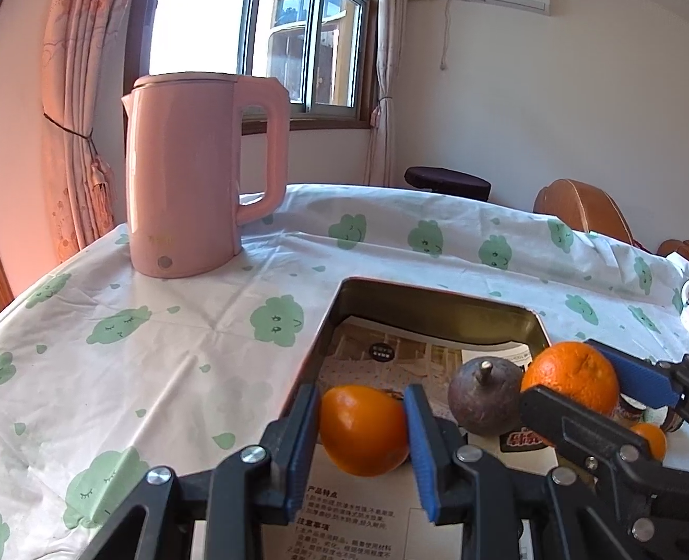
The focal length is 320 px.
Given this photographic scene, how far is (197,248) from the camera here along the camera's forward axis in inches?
12.23

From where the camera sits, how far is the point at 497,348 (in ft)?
0.748

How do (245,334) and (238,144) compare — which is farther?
(238,144)

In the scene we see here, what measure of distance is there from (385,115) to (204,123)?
2.148 m

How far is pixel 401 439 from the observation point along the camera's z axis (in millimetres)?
101

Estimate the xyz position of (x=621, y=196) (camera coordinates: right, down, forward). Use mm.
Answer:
(2127, -734, 1722)

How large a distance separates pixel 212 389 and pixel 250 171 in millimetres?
1316

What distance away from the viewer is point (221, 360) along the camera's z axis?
0.685 ft

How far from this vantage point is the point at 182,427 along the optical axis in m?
0.156

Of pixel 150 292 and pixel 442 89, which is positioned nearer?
pixel 150 292

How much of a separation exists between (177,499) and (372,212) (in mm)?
377

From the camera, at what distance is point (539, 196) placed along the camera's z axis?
1806 mm

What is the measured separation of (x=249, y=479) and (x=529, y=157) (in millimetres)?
2610

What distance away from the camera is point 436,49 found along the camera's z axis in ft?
6.425

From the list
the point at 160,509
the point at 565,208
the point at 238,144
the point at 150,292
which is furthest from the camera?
the point at 565,208

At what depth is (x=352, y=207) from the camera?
40.2cm

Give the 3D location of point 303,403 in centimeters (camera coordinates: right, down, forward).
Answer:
(-1.4, 4.1, 10.0)

